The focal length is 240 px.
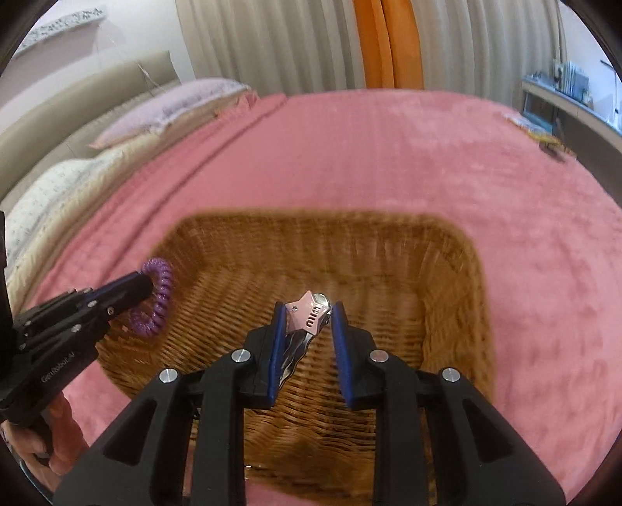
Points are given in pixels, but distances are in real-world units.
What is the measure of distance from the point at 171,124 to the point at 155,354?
75.2 centimetres

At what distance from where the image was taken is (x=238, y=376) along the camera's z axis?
2.70 inches

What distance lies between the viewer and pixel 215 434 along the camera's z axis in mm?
42

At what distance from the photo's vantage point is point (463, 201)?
0.853ft

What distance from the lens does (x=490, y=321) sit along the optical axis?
0.10m

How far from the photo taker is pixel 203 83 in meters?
0.83

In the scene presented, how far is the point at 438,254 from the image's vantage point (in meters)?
0.16

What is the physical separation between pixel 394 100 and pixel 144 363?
975 millimetres

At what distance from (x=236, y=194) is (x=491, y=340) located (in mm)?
381

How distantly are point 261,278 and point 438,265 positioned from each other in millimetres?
161

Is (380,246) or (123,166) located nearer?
(380,246)

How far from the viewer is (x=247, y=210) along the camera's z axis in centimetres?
22.2

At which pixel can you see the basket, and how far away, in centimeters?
(459, 273), 13.9 centimeters

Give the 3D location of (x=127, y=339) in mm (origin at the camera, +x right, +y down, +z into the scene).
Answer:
(-161, 77, 155)

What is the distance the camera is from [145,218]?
0.38 m

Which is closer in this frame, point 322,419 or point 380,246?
point 322,419

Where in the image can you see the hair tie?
[159,298]

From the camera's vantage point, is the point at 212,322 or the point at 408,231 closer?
the point at 408,231

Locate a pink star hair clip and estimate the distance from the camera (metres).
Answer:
(309, 317), 0.118 metres

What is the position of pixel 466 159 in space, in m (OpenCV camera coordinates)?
(0.278, -0.165, 0.337)
